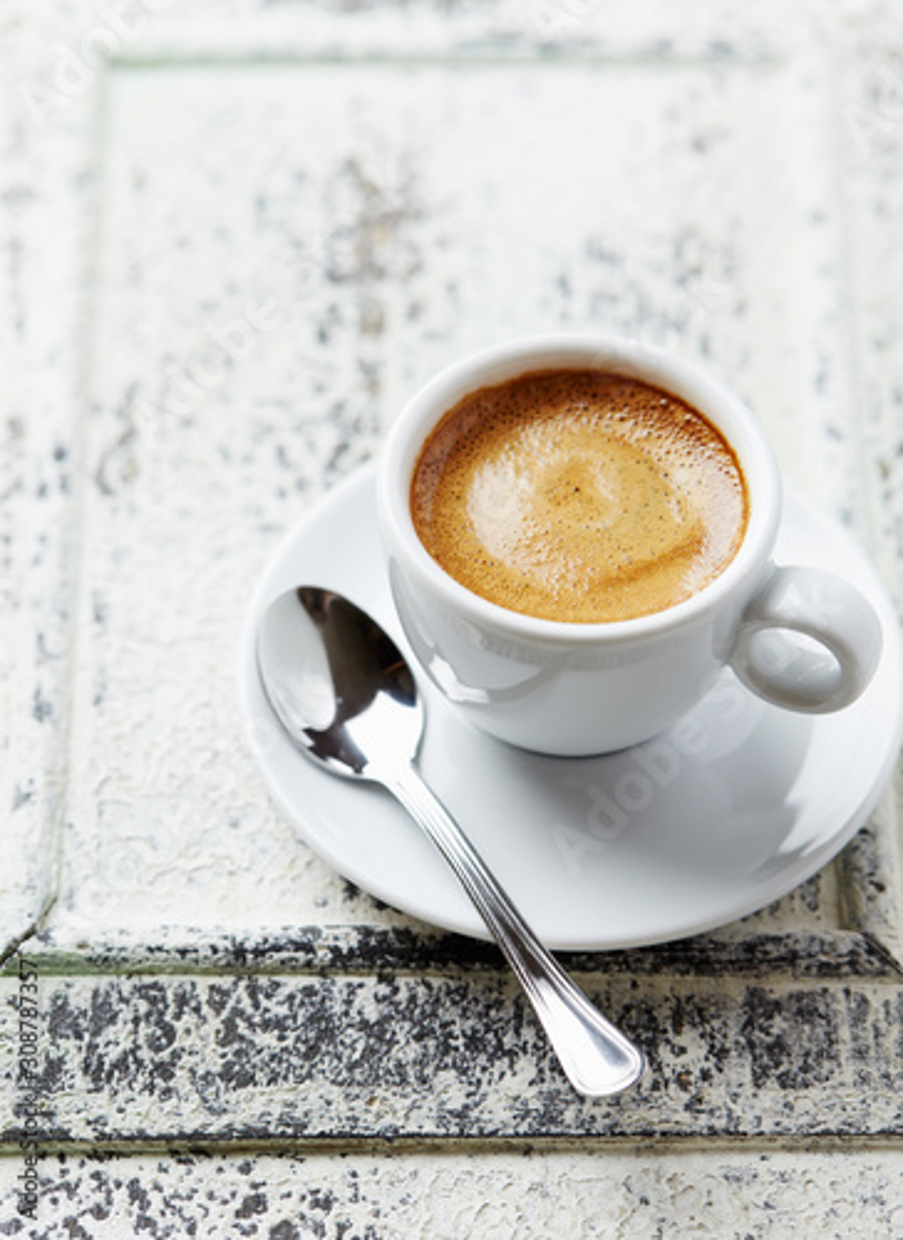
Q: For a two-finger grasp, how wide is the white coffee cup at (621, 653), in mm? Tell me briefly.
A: The real width of the white coffee cup at (621, 653) is roughly 67 millimetres.
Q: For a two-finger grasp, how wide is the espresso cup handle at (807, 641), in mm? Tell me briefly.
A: The real width of the espresso cup handle at (807, 641) is roughly 24 millimetres.
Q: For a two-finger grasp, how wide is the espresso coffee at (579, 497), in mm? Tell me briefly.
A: The real width of the espresso coffee at (579, 497) is roughly 58 millimetres.
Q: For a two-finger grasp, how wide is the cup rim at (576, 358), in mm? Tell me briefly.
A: The real width of the cup rim at (576, 358) is roughly 68 millimetres.
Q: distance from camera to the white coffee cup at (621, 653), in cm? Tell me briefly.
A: From the viewpoint of this photo, the white coffee cup at (621, 653) is 30.8 centimetres away.
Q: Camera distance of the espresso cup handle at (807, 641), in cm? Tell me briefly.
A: The camera sees the espresso cup handle at (807, 641) at a depth of 32.7 centimetres.
